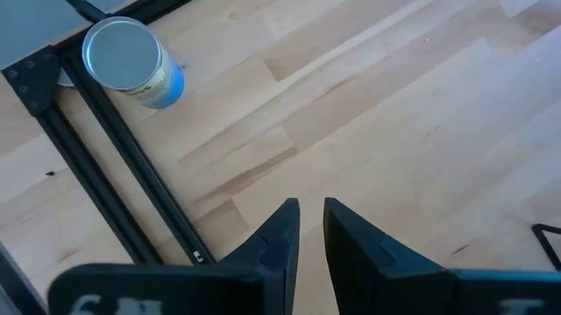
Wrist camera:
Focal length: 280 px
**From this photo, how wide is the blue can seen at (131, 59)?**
Close to 6.3 cm.

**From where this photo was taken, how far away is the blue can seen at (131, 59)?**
Roughly 26.2 cm.

